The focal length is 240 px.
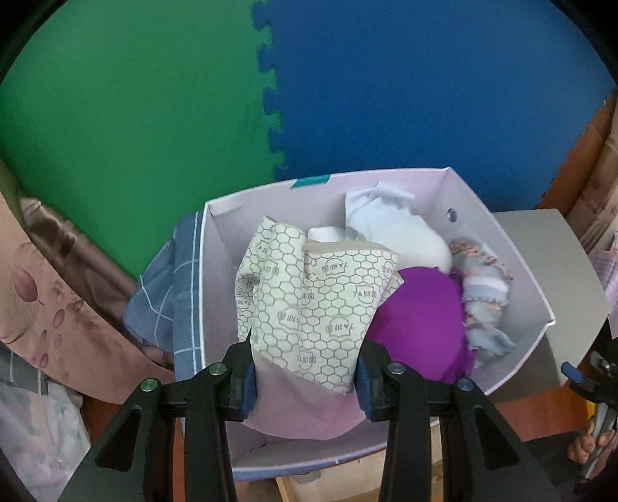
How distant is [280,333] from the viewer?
8.4cm

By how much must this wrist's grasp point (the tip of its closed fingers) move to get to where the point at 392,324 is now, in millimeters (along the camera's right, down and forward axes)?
(65, 13, 40)

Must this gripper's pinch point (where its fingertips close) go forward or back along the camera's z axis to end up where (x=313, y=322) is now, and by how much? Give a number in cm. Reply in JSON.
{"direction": "back", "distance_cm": 3.6}

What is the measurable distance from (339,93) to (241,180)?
0.766ft

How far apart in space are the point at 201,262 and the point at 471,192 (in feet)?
0.940

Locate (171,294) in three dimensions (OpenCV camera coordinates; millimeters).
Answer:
(-255, 59, 392)

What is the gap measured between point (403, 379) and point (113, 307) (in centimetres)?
66.4

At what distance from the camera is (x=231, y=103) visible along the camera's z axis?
0.296 m

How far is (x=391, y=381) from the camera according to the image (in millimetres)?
70

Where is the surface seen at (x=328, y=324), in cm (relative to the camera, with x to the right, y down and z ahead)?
(0.8, 2.5, 9.3)

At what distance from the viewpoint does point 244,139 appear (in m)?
0.352

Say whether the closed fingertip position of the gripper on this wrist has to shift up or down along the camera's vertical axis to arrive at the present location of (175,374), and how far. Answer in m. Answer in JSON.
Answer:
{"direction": "down", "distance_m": 0.097}

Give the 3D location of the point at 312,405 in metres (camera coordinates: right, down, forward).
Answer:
(0.002, 0.060, 0.087)

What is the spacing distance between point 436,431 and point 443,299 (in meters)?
0.145

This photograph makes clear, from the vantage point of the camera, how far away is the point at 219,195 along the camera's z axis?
424 millimetres

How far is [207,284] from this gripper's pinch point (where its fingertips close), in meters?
0.090

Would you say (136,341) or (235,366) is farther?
(136,341)

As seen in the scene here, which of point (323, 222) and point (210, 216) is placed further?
point (323, 222)

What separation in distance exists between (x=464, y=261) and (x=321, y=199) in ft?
0.565

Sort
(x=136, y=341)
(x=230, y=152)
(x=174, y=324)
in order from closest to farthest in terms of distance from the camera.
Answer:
(x=174, y=324)
(x=230, y=152)
(x=136, y=341)

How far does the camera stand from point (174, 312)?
27.2cm

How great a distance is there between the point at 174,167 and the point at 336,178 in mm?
310

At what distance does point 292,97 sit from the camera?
0.305 m

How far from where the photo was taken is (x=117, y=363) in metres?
0.413

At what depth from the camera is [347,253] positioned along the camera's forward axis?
10.9 centimetres

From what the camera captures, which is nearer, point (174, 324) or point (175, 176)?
point (174, 324)

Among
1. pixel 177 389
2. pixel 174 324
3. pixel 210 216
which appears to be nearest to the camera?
pixel 177 389
